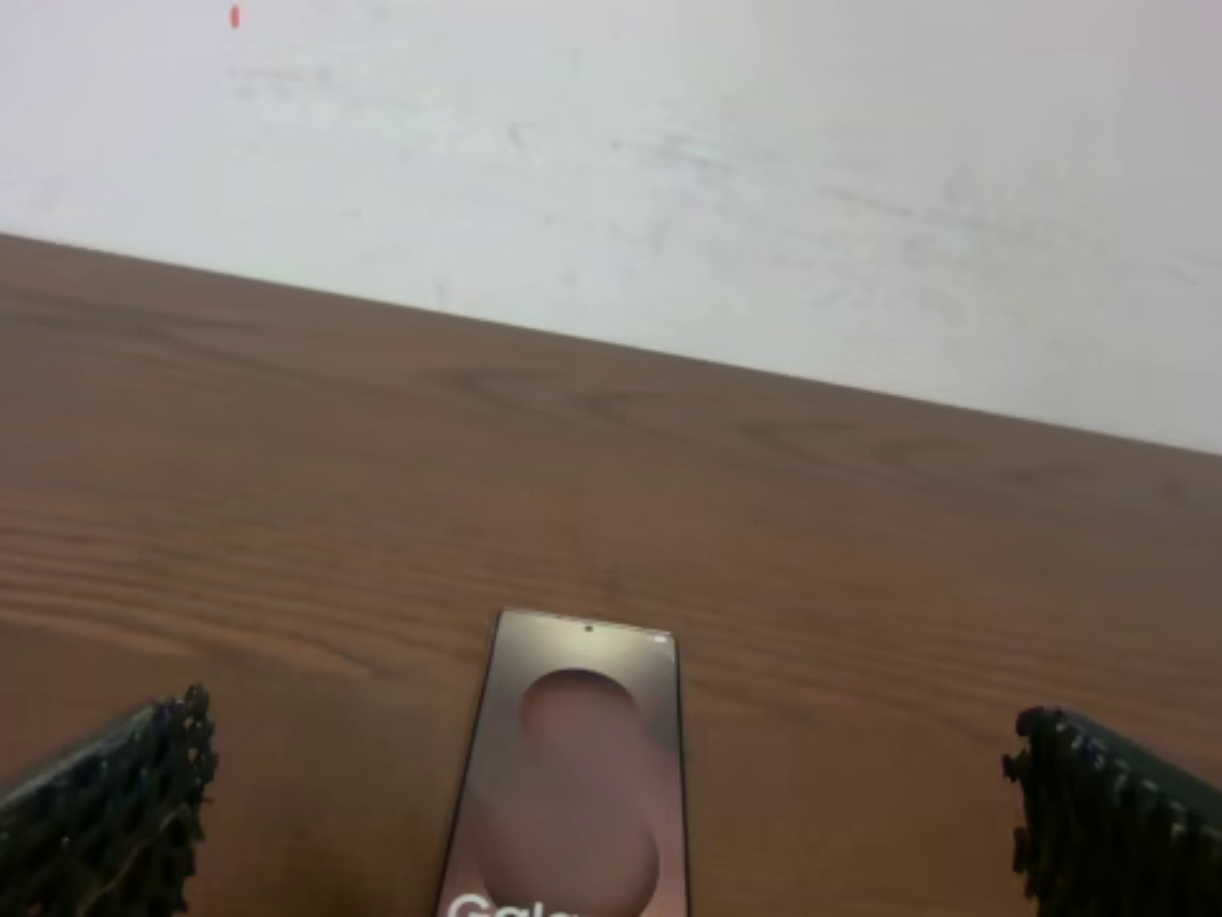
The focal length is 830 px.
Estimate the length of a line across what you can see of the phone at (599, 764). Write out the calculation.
Physical size ≈ 7.7 cm
Edge pixels: (467, 764), (681, 764)
Size in pixels = 681 − 467 = 214 px
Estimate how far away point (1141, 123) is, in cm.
56.8
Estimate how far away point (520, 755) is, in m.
0.294
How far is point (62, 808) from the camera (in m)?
0.071
